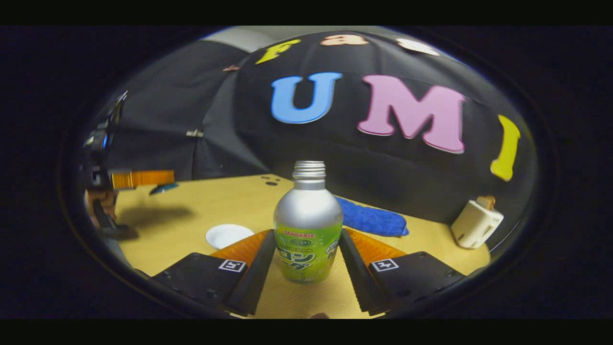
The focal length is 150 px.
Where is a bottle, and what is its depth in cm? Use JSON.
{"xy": [307, 211], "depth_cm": 10.9}
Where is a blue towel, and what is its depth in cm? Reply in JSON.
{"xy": [360, 214], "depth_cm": 43.2}
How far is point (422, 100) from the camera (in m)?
0.338
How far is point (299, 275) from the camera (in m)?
0.120
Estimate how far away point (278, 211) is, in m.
0.120
